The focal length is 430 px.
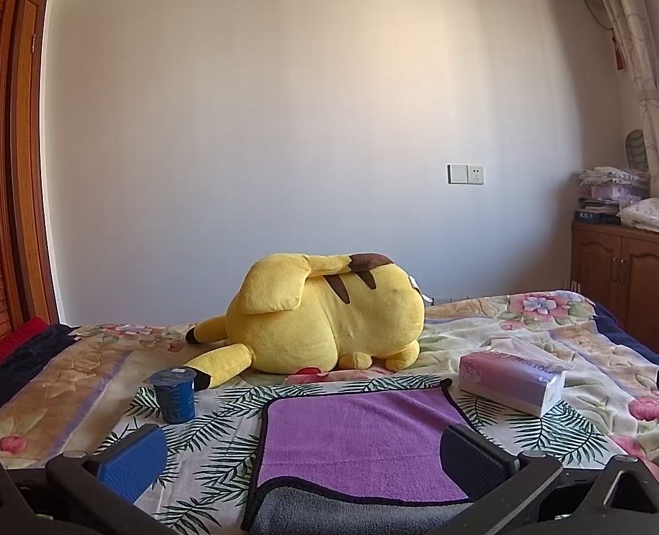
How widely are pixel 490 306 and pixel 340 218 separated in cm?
85.9

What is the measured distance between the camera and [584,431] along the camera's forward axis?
471 millimetres

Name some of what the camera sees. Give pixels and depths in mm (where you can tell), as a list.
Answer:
- pink tissue pack (511,382): 556 mm
- bed (606,425)
- towel (360,442): 485 mm
- yellow plush toy (320,316): 773 mm
- leaf-printed cloth (211,436): 511 mm
- blue cup (174,394): 533 mm

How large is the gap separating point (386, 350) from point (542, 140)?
1.55m

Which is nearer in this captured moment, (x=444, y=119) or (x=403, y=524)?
(x=403, y=524)

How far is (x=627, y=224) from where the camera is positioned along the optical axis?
1451 millimetres

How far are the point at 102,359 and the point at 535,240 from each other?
5.975 ft

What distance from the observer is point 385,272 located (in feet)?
2.69

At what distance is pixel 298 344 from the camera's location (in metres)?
0.75

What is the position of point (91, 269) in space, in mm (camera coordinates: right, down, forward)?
(-1087, -21, 1738)

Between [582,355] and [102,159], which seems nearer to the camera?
[582,355]

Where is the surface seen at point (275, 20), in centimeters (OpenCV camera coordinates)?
(-21.9, -110.0, 164.2)

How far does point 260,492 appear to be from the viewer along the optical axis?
12.78 inches

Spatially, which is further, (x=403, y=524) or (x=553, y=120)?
(x=553, y=120)

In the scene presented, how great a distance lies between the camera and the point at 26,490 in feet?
0.23

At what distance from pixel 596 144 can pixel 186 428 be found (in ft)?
7.13

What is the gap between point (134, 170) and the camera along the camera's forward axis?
66.41 inches

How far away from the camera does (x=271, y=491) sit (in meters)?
0.33
